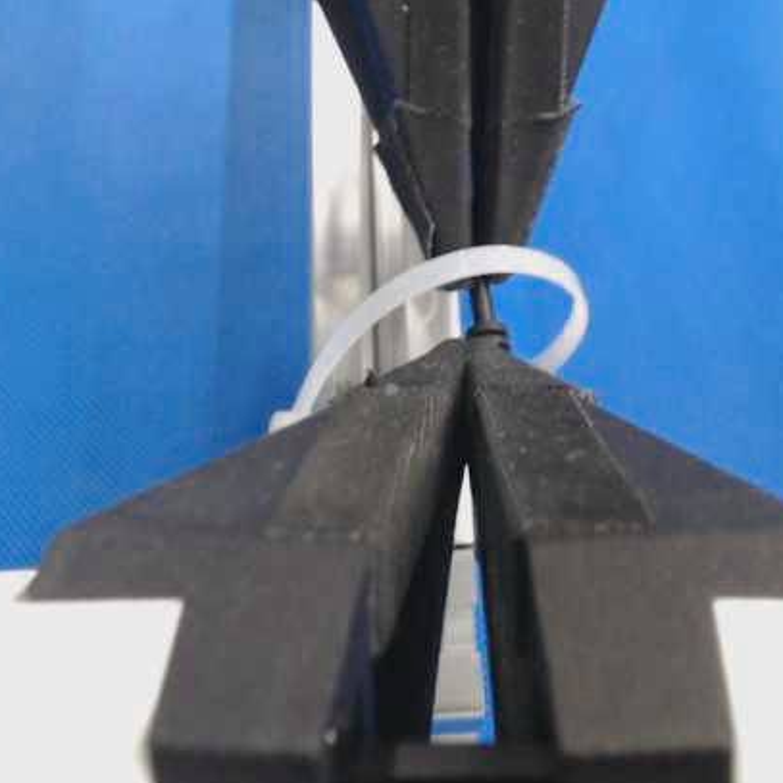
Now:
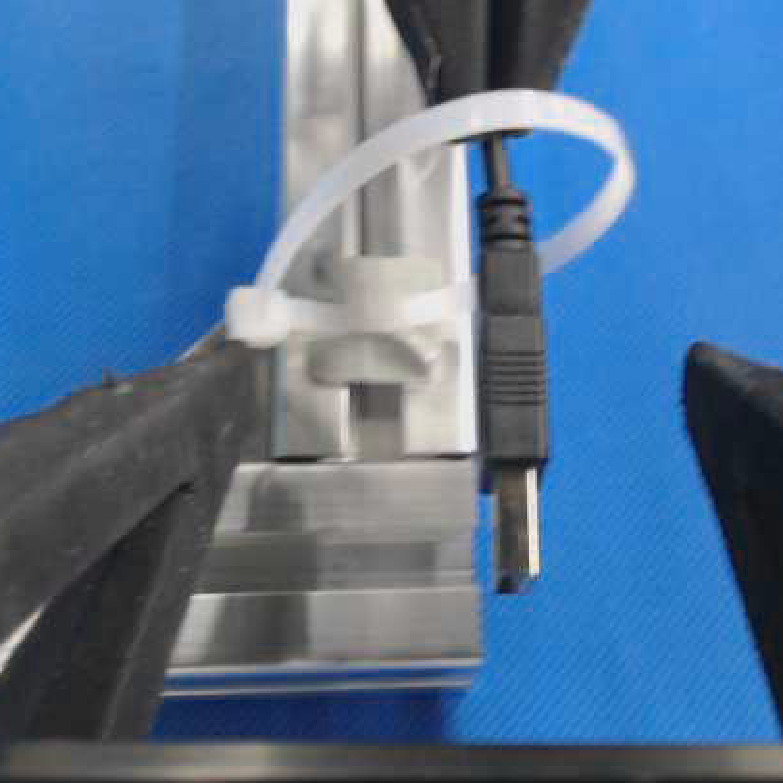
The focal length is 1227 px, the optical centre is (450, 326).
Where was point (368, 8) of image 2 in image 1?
[377, 191]
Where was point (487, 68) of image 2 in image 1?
[472, 231]
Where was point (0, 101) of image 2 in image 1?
[72, 275]
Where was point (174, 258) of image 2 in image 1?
[218, 399]
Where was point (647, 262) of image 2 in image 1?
[616, 392]
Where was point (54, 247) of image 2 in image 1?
[118, 392]
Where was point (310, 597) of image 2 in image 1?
hidden
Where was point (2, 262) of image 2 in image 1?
[75, 406]
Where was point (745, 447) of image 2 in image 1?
on the gripper
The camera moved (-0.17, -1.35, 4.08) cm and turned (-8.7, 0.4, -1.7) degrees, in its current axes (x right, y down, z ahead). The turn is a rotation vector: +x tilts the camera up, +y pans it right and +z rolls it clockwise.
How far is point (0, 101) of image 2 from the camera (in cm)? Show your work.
Match in image 1: (72, 275)
Lens distortion: small
Without the rotation = (72, 275) rotated by (8.7, -0.4, 1.7) degrees = (60, 74)
Disparity in x = 60 - 0 = 60 px
Pixels from centre = 60 - 450 = -390 px
Depth = (focal length * move right - pixels from centre * move ahead) / disparity = (1227 * (-0.17) - (-390) * 4.08) / 60 = (-208.59 - (-1591.2)) / 60 = 1382.61 / 60 = 23.0 cm
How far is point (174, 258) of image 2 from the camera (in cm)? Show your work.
Match in image 1: (218, 399)
Lens distortion: small
Without the rotation = (218, 399) rotated by (8.7, -0.4, 1.7) degrees = (209, 205)
Disparity in y = 205 - 258 = -53 px
Pixels from centre = 205 - 326 = -121 px
Depth = (focal length * move down - pixels from centre * move ahead) / disparity = (1227 * (-1.35) - (-121) * 4.08) / (-53) = (-1656.45 - (-493.68)) / (-53) = -1162.77 / (-53) = 21.9 cm
